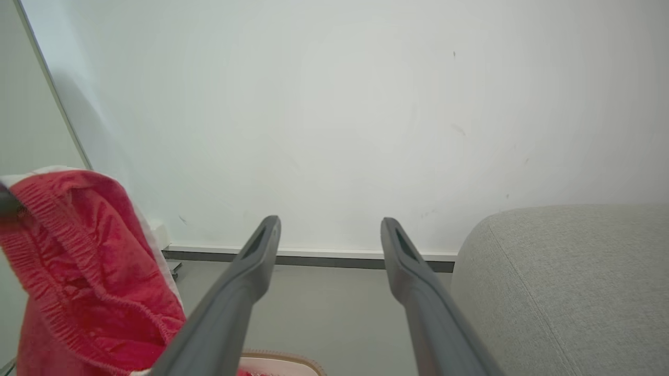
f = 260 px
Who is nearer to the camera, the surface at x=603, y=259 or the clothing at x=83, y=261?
the clothing at x=83, y=261
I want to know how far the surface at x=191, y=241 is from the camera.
96.8 centimetres
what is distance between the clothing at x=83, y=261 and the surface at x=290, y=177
59.1 centimetres
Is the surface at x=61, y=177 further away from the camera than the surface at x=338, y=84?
no
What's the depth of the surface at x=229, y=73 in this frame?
65.9 centimetres
